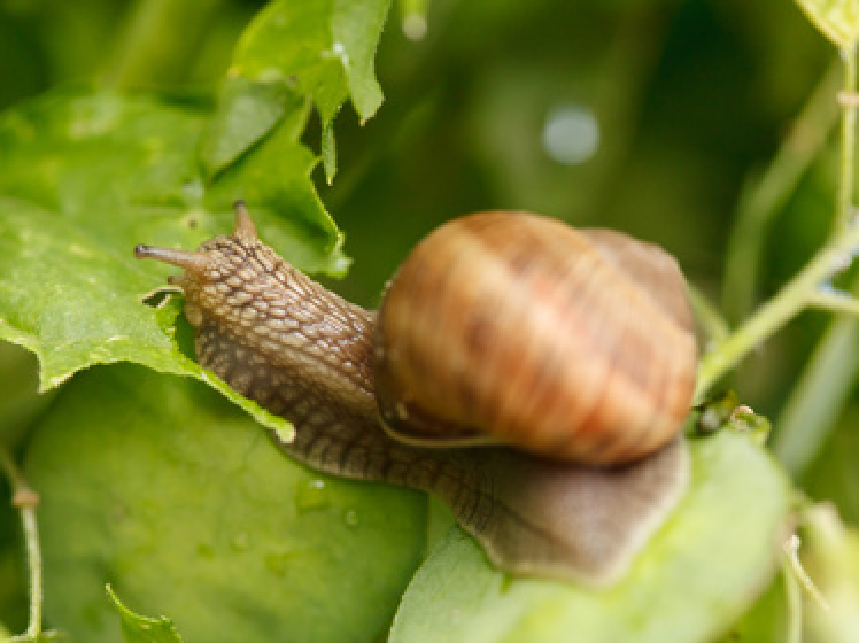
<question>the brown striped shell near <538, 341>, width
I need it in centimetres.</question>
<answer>3.7 centimetres.</answer>
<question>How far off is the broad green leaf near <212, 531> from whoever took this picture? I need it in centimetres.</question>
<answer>21.6 centimetres.</answer>
